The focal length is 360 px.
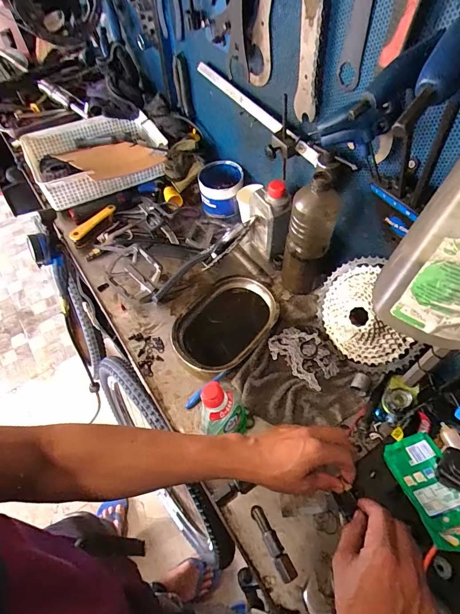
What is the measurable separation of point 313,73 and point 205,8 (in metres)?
0.272

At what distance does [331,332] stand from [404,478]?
256mm

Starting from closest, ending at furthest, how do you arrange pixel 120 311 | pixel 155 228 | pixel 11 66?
pixel 120 311
pixel 155 228
pixel 11 66

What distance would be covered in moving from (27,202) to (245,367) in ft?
3.348

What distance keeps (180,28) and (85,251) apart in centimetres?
50.9

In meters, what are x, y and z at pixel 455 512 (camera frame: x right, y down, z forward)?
(0.282, 0.257, 0.445)

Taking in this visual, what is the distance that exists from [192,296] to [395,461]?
1.525 feet

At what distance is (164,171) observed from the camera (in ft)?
2.891

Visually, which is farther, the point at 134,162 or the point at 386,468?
the point at 134,162

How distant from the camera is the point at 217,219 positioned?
846 millimetres

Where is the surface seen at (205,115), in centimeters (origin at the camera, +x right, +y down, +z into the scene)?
(-5.8, -46.3, 85.9)

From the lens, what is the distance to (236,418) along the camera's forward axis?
531 mm

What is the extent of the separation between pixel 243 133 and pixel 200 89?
139 millimetres

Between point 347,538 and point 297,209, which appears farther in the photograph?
point 297,209

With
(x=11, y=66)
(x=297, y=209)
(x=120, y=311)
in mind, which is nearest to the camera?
(x=297, y=209)

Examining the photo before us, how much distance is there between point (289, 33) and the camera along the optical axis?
56.6cm

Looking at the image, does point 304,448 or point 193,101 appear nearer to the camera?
point 304,448

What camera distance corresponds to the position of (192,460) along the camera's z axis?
16.34 inches

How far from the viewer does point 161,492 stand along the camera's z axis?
4.093ft

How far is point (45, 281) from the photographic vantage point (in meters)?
1.886

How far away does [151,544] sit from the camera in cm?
122.4

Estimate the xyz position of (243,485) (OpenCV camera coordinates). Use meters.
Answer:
(0.019, 0.262, 0.521)

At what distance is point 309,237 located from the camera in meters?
0.597
